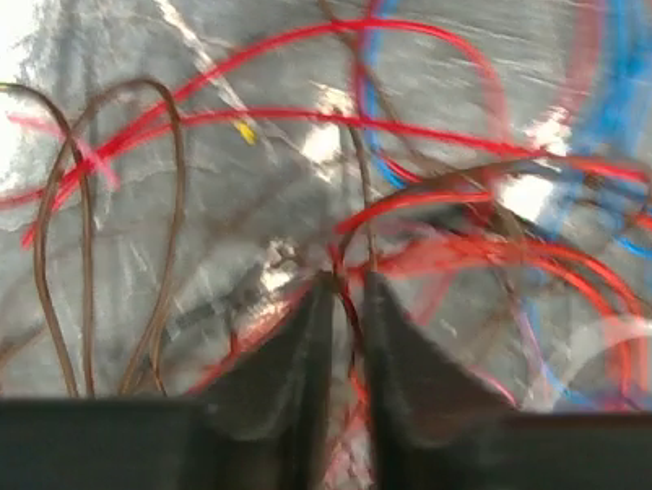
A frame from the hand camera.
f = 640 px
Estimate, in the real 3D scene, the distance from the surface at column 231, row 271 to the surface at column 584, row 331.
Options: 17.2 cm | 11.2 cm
11.2 cm
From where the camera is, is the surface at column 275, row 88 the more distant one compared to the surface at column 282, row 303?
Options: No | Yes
Yes
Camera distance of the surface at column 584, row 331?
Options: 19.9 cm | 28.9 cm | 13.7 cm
19.9 cm
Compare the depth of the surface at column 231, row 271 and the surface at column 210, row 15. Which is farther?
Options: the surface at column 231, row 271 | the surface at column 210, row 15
the surface at column 231, row 271
